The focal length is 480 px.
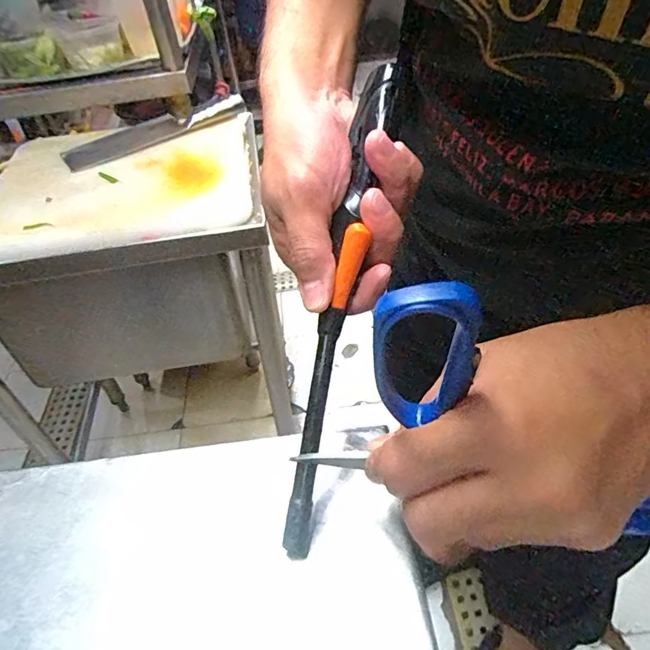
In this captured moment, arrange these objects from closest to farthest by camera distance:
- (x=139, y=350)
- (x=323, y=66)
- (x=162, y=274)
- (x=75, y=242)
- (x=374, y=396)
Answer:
(x=323, y=66)
(x=75, y=242)
(x=162, y=274)
(x=139, y=350)
(x=374, y=396)

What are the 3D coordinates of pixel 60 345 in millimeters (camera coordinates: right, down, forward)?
(-419, 32, 748)

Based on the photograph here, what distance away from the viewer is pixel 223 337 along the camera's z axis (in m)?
0.83

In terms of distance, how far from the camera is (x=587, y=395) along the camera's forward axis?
6.96 inches

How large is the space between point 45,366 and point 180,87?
21.22 inches

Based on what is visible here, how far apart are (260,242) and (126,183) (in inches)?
9.61

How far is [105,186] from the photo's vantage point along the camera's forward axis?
70.9 cm

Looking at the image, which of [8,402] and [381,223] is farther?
[8,402]

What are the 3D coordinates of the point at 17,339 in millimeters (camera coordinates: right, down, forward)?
(-462, 22, 707)

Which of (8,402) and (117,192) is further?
(8,402)

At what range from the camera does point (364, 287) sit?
256mm

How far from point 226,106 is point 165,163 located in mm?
183

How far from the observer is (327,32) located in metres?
0.29

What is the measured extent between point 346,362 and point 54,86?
987 millimetres

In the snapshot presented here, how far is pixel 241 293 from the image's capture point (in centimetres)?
74.7

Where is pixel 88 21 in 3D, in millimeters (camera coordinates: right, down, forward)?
(-454, -582, 903)

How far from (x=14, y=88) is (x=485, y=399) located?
1006 mm

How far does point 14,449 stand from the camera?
138.2 centimetres

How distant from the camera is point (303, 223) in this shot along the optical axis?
0.24 m

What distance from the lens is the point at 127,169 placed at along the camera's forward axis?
2.414 feet

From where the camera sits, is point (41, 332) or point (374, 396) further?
point (374, 396)

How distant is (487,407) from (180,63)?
2.840 ft

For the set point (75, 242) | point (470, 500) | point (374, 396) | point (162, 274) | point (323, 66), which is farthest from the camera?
point (374, 396)
